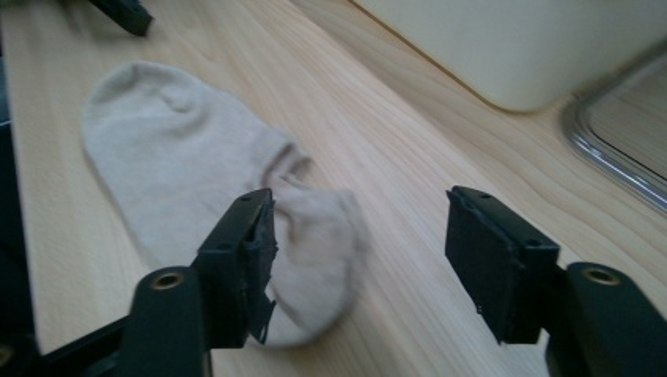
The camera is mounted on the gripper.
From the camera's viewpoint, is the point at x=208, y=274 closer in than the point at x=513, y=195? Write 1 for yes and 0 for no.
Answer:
1
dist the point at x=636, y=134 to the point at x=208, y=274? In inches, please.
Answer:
About 9.6 inches.
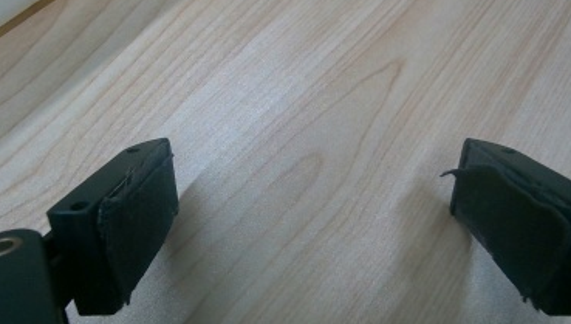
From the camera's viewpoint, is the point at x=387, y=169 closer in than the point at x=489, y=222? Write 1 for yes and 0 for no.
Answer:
0
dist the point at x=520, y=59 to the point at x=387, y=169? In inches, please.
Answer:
About 2.8 inches.
